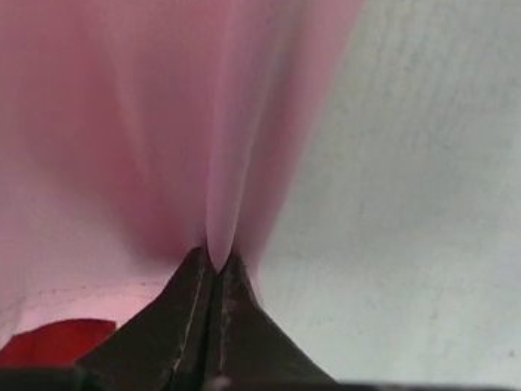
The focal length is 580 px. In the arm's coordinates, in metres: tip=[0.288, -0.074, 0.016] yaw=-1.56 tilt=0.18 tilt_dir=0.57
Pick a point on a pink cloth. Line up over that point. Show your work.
Pink cloth: at (56, 52)
Spot straight below the gripper: (221, 256)
Gap right in the picture ≈ -0.032 m
Gap up in the picture ≈ 0.056 m
Picture right, in the arm's axes = (cos(yaw), sin(yaw)) = (cos(-1.56), sin(-1.56)) = (0.011, -1.000)
Picture up, in the arm's axes = (-sin(yaw), cos(yaw)) = (1.000, 0.011)
Move = gap right × picture right + gap up × picture up = -0.032 × (0.011, -1.000) + 0.056 × (1.000, 0.011) = (0.056, 0.033) m
Goal = tip + move = (0.288, -0.074) + (0.056, 0.033) = (0.344, -0.041) m
Distance to move = √(0.056² + 0.033²) = 0.065 m
Already lined up (within 0.02 m)? 0.065 ≥ 0.02, so no
